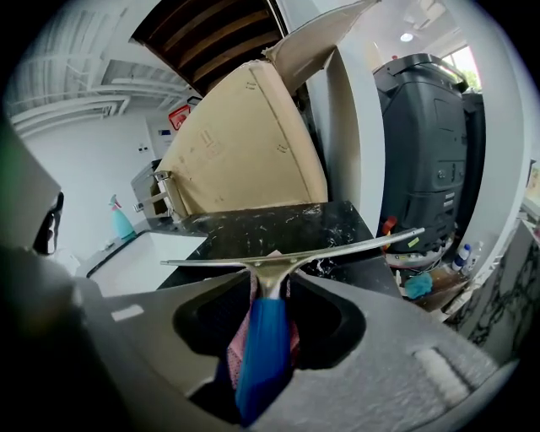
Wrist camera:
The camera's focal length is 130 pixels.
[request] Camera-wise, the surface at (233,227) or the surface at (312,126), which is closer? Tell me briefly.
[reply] Pretty sure it's the surface at (233,227).
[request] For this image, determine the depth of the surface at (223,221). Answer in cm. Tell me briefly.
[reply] About 29.6 cm from the camera.
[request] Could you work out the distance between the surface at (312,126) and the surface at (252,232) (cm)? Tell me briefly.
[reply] I get 183.1 cm.
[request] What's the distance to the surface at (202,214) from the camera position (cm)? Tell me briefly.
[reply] 38.2 cm, roughly.
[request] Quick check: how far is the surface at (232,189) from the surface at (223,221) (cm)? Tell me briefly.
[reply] approx 8.2 cm
